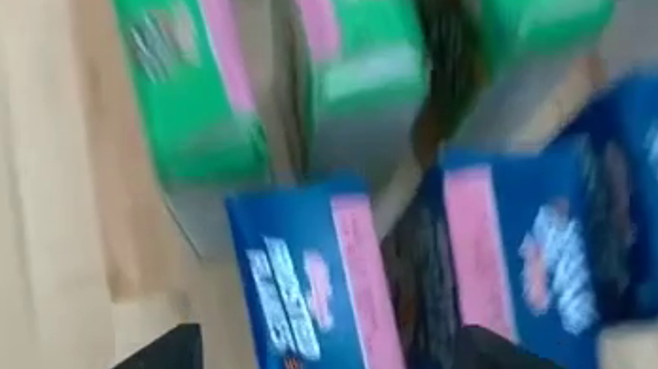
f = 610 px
> Out of the spot at [305, 40] and the spot at [159, 309], which one is the farther away?
The spot at [159, 309].
> What is the depth separation between the spot at [583, 29] and the spot at [174, 313], the farther of the two?
102 mm.
> Determine whether the spot at [450, 254] is located at a distance greater than 110 mm from the camera. True or false?
True.
> Quick sanity check: the spot at [286, 260] more than 400 mm out from the camera? True or false?
False.
> If I'm looking through this camera, how far away is the spot at [225, 298]?
282 mm.
